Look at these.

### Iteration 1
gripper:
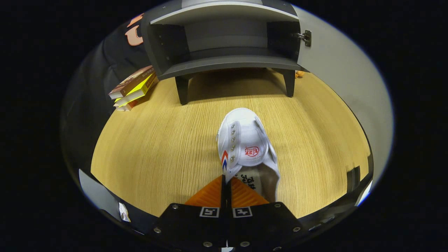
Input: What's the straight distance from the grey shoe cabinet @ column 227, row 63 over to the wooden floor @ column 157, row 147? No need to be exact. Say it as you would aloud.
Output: two hundred eighty-four millimetres
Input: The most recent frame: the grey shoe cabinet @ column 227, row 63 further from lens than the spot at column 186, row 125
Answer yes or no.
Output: no

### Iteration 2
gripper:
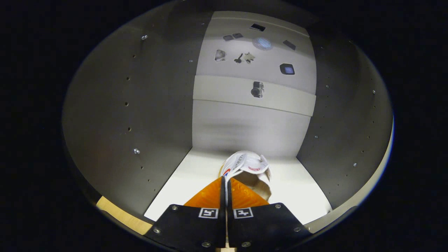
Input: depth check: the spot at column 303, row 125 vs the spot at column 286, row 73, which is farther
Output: the spot at column 303, row 125
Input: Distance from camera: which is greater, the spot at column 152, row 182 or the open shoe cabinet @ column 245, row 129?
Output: the open shoe cabinet @ column 245, row 129
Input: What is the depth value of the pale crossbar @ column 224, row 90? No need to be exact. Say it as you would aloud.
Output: two hundred seventy-six millimetres

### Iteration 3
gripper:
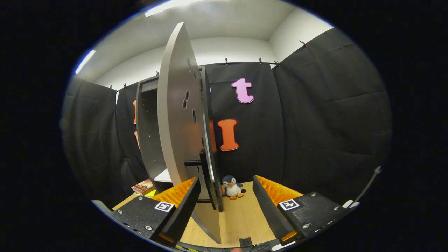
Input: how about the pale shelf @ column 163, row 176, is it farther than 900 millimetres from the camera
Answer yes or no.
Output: no
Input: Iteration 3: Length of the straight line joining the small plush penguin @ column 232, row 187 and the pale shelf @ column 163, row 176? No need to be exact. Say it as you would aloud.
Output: four hundred seventy-one millimetres
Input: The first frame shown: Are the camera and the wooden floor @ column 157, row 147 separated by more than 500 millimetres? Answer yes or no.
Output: no

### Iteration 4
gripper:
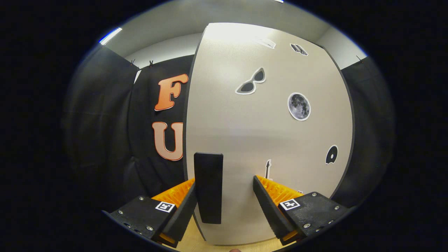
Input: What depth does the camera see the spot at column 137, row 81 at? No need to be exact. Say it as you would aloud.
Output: seven hundred forty-four millimetres

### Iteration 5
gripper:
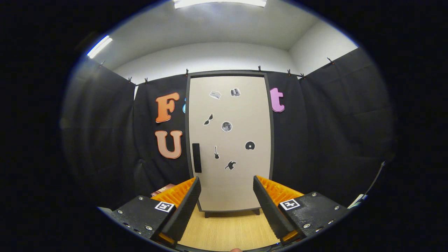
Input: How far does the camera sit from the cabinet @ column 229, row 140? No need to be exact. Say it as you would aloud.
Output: four hundred sixty-four millimetres
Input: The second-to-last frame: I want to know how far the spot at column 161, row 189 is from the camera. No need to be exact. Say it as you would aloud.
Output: seven hundred thirty-nine millimetres
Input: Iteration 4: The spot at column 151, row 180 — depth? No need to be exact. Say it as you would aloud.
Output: seven hundred thirteen millimetres
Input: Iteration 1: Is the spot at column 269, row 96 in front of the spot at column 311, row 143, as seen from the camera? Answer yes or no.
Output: no
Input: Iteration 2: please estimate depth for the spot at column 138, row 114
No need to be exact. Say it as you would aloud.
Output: one hundred nine millimetres
